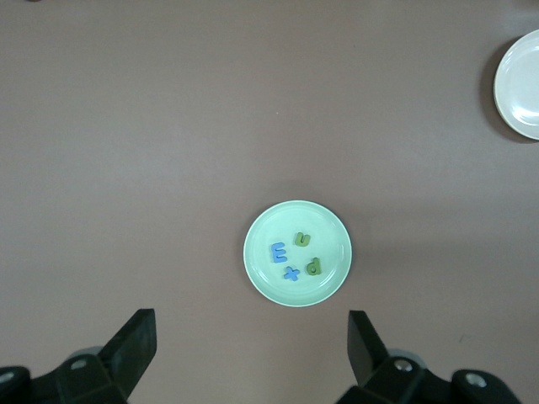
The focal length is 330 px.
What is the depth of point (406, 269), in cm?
63.1
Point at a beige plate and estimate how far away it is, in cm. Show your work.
Location: (519, 85)
Edge pixels: (515, 41), (515, 131)
Apparent size = 131 − 41 = 90 px
Actual size ≈ 15.8 cm
Depth = focal length × actual size / apparent size = 330 × 15.8 / 90 = 57.9 cm
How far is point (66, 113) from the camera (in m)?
0.61
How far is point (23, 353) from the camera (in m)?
0.64
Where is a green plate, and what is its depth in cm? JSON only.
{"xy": [296, 252], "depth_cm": 62.4}
